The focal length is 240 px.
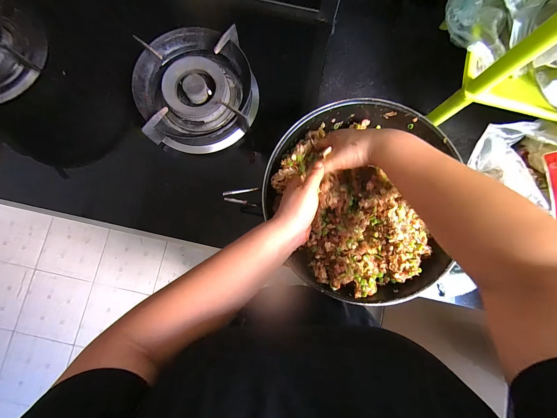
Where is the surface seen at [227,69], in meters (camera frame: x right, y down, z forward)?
(-0.100, -0.276, 0.475)

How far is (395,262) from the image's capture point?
365mm

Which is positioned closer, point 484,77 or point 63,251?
point 484,77

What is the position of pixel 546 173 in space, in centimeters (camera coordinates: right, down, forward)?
(43.6, -5.7, 39.2)

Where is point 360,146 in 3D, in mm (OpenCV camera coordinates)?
(105, -80, 310)

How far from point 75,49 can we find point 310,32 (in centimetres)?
52.4

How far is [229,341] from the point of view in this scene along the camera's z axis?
260 millimetres

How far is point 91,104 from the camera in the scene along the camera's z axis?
22.96 inches

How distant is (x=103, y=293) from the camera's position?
119.8cm

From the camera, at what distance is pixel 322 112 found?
0.383m

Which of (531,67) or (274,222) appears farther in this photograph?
(531,67)

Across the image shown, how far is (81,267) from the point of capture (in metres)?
1.220

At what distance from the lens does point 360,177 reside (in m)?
0.367

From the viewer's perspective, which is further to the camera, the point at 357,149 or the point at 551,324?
the point at 357,149

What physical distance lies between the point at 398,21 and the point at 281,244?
1.756 ft

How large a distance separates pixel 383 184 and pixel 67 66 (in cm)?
68.5

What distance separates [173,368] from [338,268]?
0.229 meters

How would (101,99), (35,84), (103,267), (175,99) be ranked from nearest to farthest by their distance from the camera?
(175,99) < (35,84) < (101,99) < (103,267)

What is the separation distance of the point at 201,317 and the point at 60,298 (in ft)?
4.773

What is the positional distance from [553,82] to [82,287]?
1787mm

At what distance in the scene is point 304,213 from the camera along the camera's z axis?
29.8cm

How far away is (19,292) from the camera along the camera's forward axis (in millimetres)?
1218

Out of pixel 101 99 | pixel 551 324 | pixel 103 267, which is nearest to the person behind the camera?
pixel 551 324
